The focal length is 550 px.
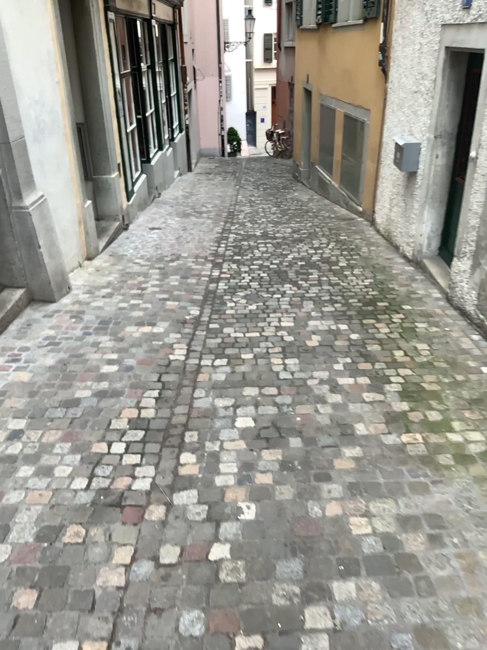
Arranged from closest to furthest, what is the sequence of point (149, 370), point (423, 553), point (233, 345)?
point (423, 553) → point (149, 370) → point (233, 345)

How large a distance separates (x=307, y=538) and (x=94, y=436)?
1217 millimetres

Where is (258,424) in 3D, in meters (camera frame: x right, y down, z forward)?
(0.08, 0.55, 2.84)

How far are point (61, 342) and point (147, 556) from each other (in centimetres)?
211

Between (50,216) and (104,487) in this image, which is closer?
(104,487)

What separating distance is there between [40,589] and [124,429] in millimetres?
1002

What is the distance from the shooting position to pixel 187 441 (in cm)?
271

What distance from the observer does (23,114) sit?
4.11m

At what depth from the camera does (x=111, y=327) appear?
4.06 m

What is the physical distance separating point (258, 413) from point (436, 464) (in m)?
0.93

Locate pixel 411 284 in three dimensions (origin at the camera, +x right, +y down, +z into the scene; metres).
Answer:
(1.54, -0.31, 4.98)

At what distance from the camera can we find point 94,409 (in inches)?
117

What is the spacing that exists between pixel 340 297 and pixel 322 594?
311 centimetres

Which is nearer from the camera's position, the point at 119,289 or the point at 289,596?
the point at 289,596

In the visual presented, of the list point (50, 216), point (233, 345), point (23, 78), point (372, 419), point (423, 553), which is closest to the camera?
point (423, 553)

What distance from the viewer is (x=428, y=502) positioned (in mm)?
2217

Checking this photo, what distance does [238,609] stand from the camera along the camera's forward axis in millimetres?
1791

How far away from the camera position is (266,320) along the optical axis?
13.8 ft

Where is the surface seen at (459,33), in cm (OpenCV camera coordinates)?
(168, -220, 422)

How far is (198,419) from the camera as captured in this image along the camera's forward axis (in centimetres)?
291

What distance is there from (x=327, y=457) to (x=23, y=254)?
9.80 ft

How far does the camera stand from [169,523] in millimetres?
2182

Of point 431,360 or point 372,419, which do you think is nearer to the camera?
point 372,419
